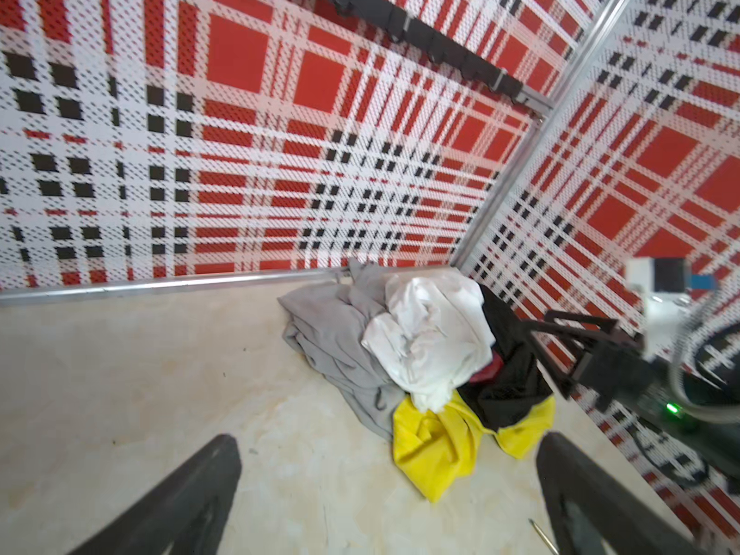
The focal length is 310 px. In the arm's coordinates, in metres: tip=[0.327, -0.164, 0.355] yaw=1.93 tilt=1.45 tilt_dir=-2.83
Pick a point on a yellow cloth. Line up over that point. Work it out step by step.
Yellow cloth: at (436, 442)
Going straight down, the gripper lands: below the picture
Gap right in the picture ≈ 0.187 m
Gap up in the picture ≈ 0.196 m
Picture right, in the arm's axes = (cos(yaw), sin(yaw)) = (cos(1.93), sin(1.93)) = (-0.352, 0.936)
Picture up, in the arm's axes = (-sin(yaw), cos(yaw)) = (-0.936, -0.352)
Move = gap right × picture right + gap up × picture up = 0.187 × (-0.352, 0.936) + 0.196 × (-0.936, -0.352) = (-0.249, 0.106) m
Target = tip + move = (0.327, -0.164) + (-0.249, 0.106) = (0.078, -0.058) m
Distance to move = √((-0.249)² + 0.106²) = 0.271 m
Lined up to begin with (within 0.02 m)? 0.271 ≥ 0.02, so no
